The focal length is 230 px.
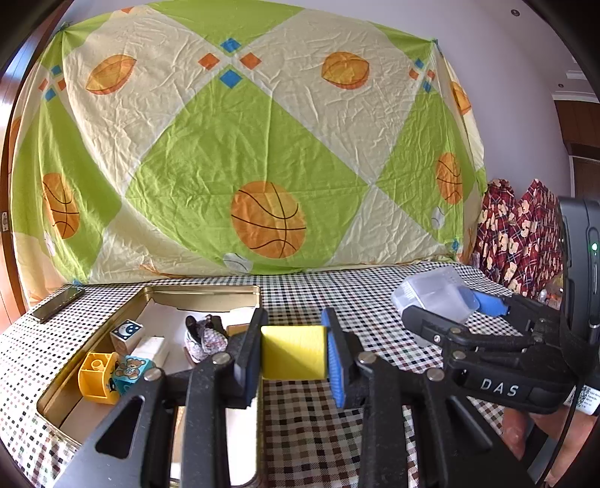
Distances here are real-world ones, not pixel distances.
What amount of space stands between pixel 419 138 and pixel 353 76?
0.24 metres

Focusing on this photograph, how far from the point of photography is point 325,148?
1.464ft

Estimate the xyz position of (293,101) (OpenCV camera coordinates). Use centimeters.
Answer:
(-0.1, -32.4, 40.2)

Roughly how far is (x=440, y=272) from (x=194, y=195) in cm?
42.1

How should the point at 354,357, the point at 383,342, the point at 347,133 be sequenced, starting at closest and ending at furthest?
the point at 354,357, the point at 383,342, the point at 347,133

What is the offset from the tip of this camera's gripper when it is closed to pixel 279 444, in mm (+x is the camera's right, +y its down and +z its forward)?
(-11, 118, 10)

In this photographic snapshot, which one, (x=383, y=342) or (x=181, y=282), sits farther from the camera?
(x=181, y=282)

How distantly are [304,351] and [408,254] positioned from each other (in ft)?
1.87

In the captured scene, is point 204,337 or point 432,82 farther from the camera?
point 432,82

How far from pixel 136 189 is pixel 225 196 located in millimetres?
195

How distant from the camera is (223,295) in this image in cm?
33.7

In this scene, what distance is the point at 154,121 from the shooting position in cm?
33.7

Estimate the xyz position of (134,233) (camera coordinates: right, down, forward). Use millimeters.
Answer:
(-343, -49, 407)

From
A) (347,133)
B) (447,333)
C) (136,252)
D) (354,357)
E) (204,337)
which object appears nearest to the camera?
(354,357)

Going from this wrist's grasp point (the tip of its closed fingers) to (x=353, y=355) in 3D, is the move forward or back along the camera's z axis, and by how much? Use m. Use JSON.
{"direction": "back", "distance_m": 0.049}

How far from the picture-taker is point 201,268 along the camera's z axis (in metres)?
0.48

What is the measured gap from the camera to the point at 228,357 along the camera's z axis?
0.256 feet

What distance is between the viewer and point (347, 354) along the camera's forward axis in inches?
3.23

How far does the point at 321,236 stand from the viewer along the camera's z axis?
494mm

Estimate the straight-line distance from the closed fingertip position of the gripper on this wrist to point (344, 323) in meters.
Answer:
0.23

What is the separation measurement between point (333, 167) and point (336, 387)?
1.507 ft

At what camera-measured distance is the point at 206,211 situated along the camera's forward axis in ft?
1.38

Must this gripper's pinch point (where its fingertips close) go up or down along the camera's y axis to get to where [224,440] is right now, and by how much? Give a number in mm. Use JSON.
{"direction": "down", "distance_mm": 18}

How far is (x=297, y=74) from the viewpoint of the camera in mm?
386

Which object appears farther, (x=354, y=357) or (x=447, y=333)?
(x=447, y=333)

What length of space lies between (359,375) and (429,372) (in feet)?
0.09

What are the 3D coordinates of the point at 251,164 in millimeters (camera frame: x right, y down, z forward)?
(-82, -179, 417)
